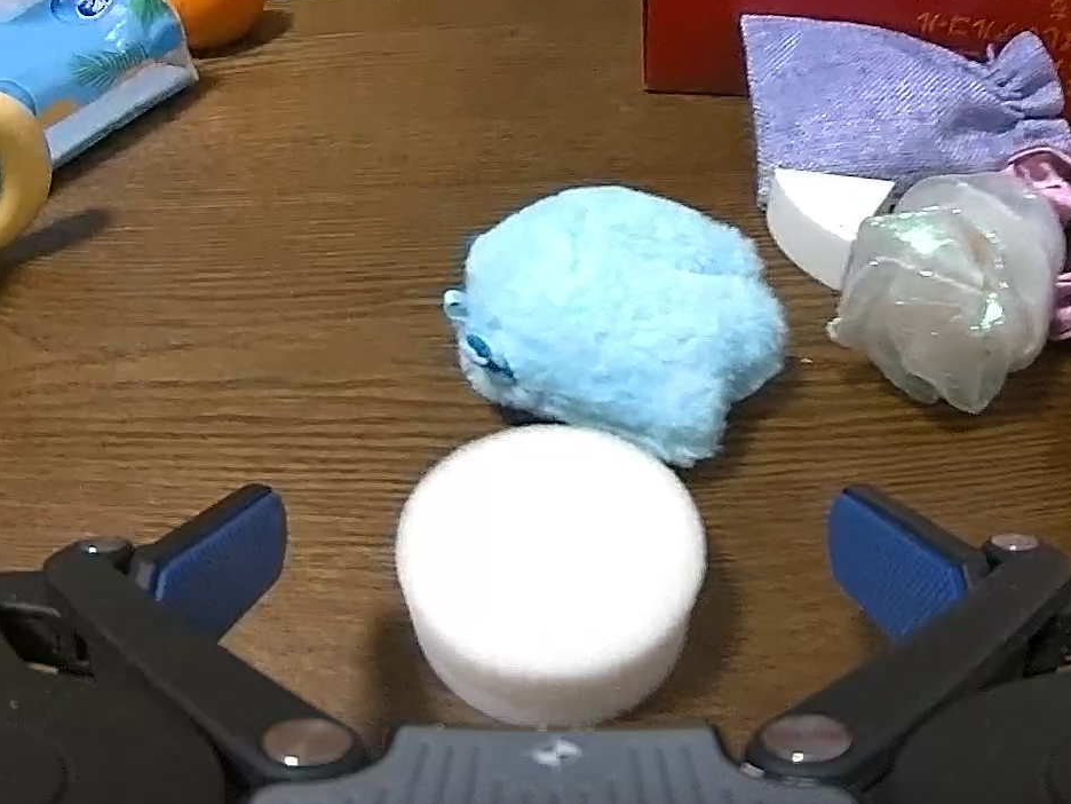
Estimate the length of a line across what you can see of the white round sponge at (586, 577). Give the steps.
Real size ≈ 5.9 cm
Endpoints: (397, 577), (705, 577)
Size in the image = 705 - 397 = 308 px
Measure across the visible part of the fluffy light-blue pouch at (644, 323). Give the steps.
Real size ≈ 8.7 cm
Endpoints: (463, 263), (781, 370)
Size in the image = √((781 - 463)² + (370 - 263)²) = 336 px
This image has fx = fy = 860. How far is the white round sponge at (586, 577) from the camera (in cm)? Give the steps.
Depth = focal length × real size / size in the image = 860 × 5.9 / 308 = 16.5 cm
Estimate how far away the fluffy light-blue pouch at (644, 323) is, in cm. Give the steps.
Depth = focal length × real size / size in the image = 860 × 8.7 / 336 = 22.3 cm
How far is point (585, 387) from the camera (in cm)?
20.1
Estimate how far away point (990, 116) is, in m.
0.292
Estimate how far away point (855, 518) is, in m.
0.132
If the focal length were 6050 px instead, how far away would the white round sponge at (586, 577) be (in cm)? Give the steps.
Depth = focal length × real size / size in the image = 6050 × 5.9 / 308 = 115.9 cm
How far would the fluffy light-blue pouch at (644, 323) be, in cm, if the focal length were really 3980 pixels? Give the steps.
Depth = focal length × real size / size in the image = 3980 × 8.7 / 336 = 103.1 cm
